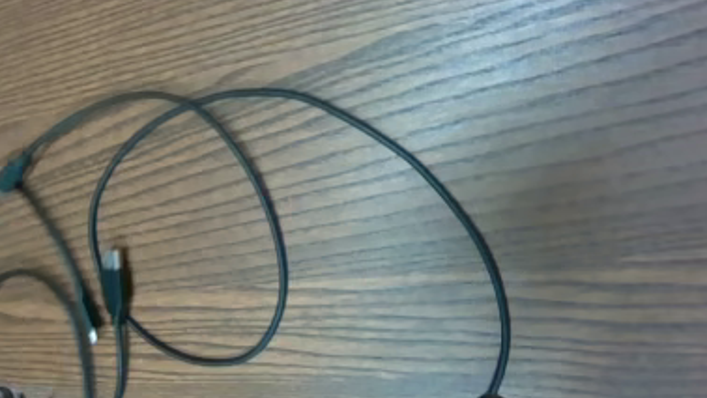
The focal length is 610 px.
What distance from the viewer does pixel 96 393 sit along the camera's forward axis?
1.231ft

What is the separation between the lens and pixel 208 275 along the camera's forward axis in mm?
343

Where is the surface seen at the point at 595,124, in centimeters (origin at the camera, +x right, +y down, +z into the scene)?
(10.4, -3.3, 28.6)

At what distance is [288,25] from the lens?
1.028 ft

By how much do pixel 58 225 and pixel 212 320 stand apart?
0.121 meters

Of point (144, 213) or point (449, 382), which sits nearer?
point (449, 382)

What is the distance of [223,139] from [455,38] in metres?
0.131

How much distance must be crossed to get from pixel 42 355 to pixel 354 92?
27.4cm

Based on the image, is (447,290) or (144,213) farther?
(144,213)

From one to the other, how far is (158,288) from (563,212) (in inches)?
8.87

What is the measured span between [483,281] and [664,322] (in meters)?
0.077

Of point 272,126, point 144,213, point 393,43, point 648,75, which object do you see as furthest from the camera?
point 144,213

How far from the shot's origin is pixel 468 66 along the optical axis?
29.6cm

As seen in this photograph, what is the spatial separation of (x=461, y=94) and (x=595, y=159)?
0.065 metres

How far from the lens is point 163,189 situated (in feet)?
1.128

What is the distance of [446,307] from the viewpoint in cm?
31.3

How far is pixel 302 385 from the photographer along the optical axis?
0.338 m

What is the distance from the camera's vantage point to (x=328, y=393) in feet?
1.097

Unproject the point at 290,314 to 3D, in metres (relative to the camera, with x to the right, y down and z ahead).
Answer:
(-0.035, 0.064, 0.334)

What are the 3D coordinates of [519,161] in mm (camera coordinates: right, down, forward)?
(75, -17, 296)

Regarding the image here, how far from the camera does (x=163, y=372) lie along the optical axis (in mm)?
360

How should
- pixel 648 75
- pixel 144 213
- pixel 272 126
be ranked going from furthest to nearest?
pixel 144 213
pixel 272 126
pixel 648 75

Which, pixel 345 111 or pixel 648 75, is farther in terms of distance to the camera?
pixel 345 111
